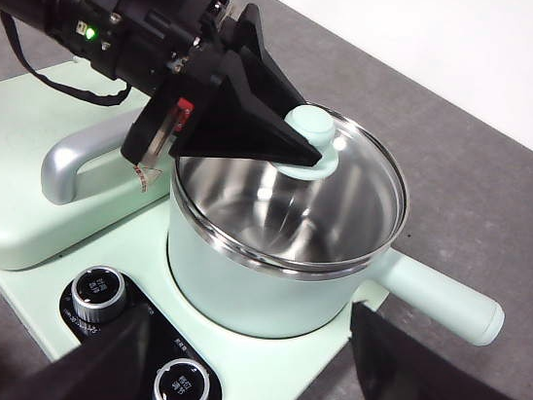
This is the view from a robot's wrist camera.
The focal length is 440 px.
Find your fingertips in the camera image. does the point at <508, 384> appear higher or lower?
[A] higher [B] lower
[B]
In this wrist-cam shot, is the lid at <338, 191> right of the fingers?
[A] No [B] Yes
[B]
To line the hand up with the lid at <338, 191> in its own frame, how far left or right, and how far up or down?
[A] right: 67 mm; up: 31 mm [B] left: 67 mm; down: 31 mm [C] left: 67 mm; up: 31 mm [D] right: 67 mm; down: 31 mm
[D]
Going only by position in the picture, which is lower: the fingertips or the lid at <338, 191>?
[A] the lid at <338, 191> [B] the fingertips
[B]
